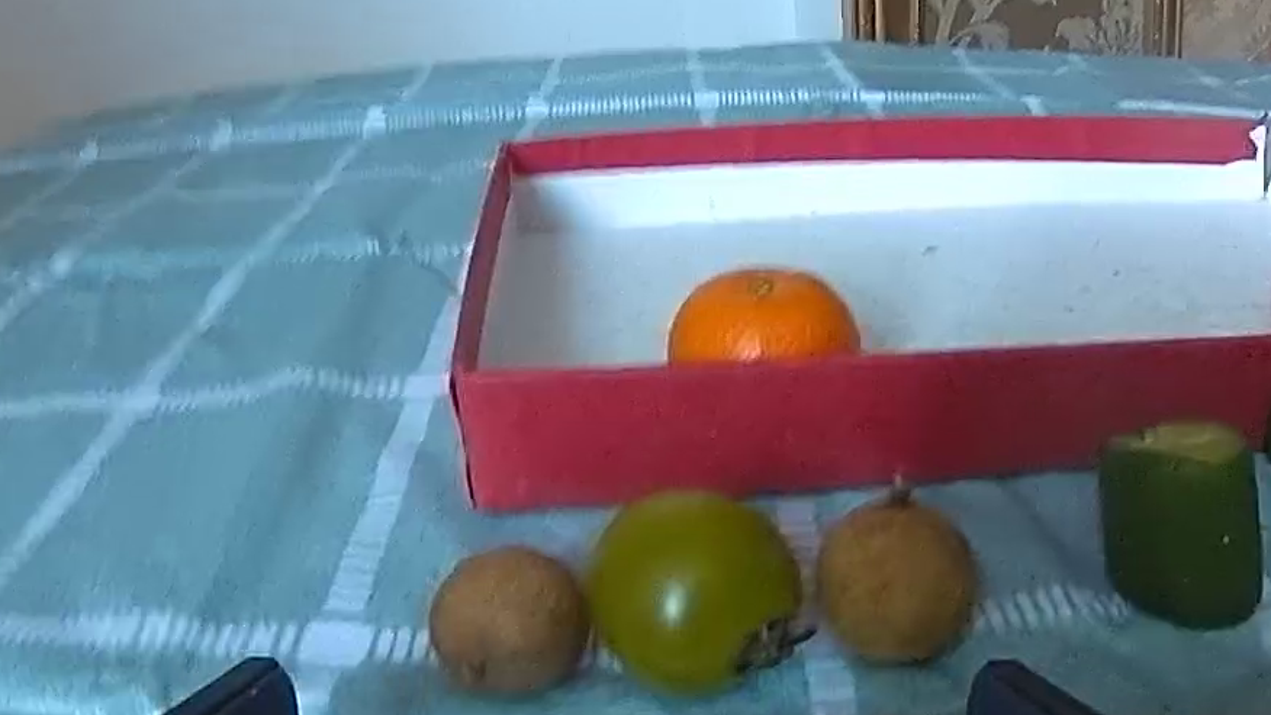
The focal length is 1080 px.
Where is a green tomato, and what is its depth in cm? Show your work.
Location: (691, 579)
Edge pixels: (597, 632), (785, 546)
Size in the image = √((785 − 597)² + (632 − 546)²) = 207 px
Actual size ≈ 3.4 cm
Depth = focal length × actual size ÷ size in the image = 1080 × 3.4 ÷ 207 = 17.7 cm
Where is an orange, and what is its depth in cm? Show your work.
Location: (747, 311)
Edge pixels: (676, 315), (852, 315)
Size in the image = 852 − 676 = 176 px
Actual size ≈ 3.9 cm
Depth = focal length × actual size ÷ size in the image = 1080 × 3.9 ÷ 176 = 23.9 cm
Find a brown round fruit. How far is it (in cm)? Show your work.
Location: (505, 618)
Edge pixels: (430, 620), (588, 620)
Size in the image = 588 − 430 = 158 px
Actual size ≈ 2.6 cm
Depth = focal length × actual size ÷ size in the image = 1080 × 2.6 ÷ 158 = 17.8 cm
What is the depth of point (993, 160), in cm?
38.6
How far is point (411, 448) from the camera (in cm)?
25.9
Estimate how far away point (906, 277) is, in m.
0.33
